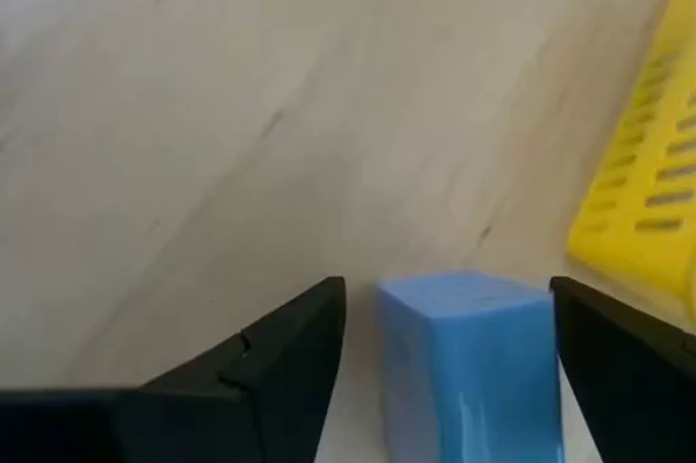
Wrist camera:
fingertip distance (the light blue block located at (469,366)) = 31 mm
